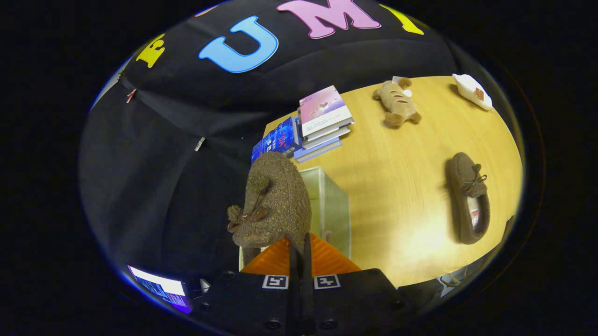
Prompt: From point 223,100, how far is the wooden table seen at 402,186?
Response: Roughly 37.4 inches in a straight line.

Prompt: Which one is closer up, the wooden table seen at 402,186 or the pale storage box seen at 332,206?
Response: Going with the pale storage box.

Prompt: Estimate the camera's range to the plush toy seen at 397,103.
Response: Roughly 13.8 inches.

